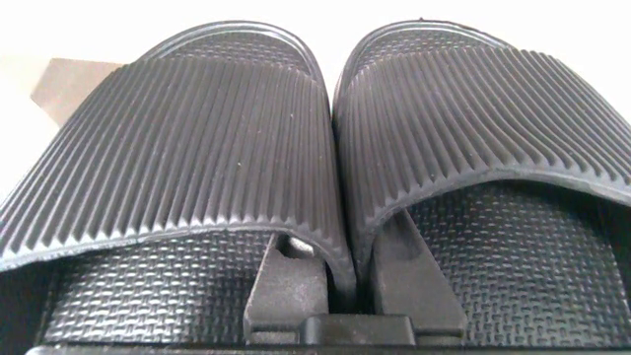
1. what depth is point (326, 29) at
Give it in millimetres.
About 219 millimetres.
2. Based on this photo, what's the distance between point (296, 18) and point (326, 29) (millimetres)?
About 24 millimetres.
3. what is distance of point (296, 18) to the camera
Give it in millimetres.
About 225 millimetres.
